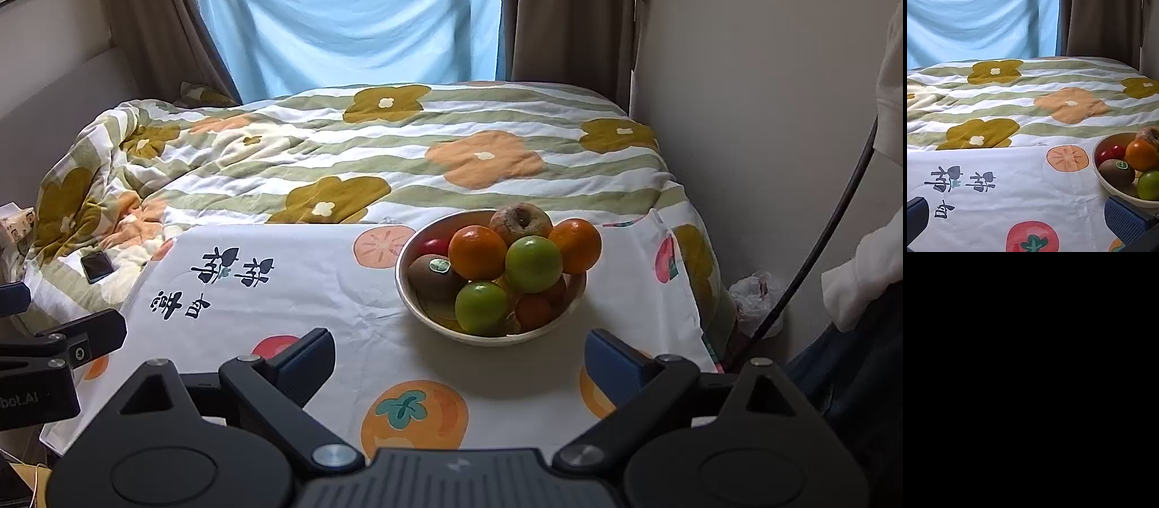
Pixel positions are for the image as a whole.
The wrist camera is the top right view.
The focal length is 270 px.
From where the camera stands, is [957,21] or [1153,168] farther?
[957,21]

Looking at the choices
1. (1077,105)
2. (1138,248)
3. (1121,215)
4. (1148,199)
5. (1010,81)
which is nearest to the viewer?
(1138,248)

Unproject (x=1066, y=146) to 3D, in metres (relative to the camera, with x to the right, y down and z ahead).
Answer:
(0.069, 0.043, 0.562)

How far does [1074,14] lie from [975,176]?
4.344ft

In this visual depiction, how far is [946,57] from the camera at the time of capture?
1685 mm

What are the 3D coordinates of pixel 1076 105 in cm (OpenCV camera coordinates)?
(17.1, -8.3, 107.4)

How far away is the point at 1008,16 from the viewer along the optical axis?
1.64 m

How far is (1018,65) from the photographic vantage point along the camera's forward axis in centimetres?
138.9

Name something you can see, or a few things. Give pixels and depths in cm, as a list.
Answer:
- cream bowl (1149,201): 38.3 cm
- blue sheet (962,11): 156.7 cm
- flowered quilt (984,103): 110.1 cm
- white fruit-print cloth (1021,187): 46.4 cm

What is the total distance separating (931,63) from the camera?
168.3 cm

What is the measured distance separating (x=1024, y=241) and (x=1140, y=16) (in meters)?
1.54

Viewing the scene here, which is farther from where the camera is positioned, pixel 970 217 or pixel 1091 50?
pixel 1091 50

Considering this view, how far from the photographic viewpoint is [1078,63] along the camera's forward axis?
1.41 meters

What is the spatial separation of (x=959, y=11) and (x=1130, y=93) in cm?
113.0

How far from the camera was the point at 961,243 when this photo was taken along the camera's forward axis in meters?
0.36

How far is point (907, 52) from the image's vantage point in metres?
1.62

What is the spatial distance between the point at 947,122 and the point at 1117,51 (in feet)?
3.90

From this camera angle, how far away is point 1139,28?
1515mm
